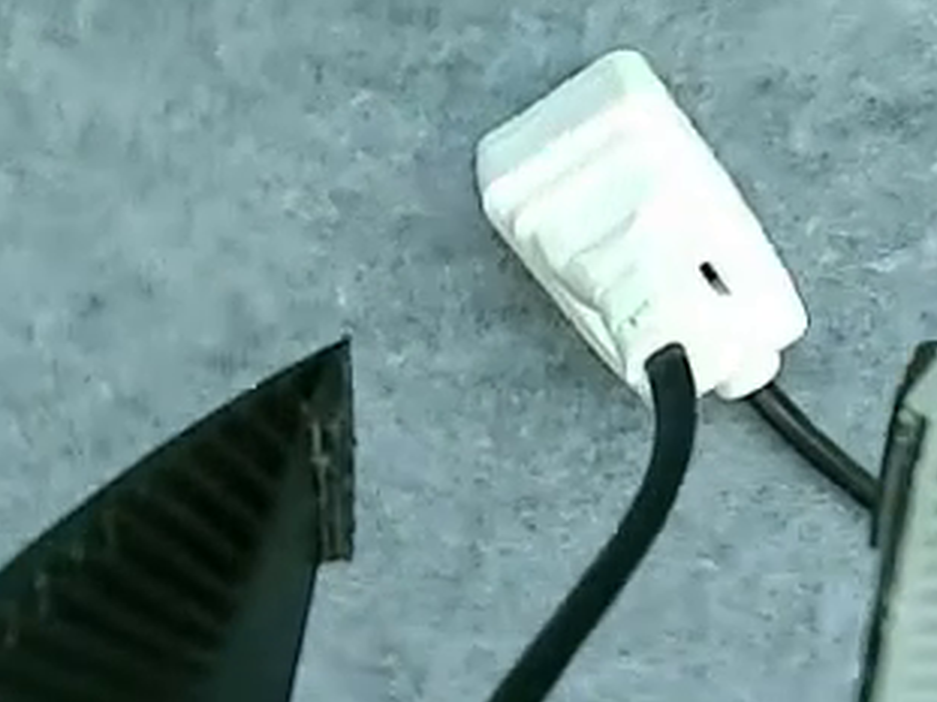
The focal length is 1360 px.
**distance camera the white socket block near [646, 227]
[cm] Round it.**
The white socket block near [646, 227] sits about 19 centimetres away.

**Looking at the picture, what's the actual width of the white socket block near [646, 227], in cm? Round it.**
Looks like 3 centimetres.

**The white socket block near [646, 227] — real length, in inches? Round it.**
Roughly 2 inches at its longest.

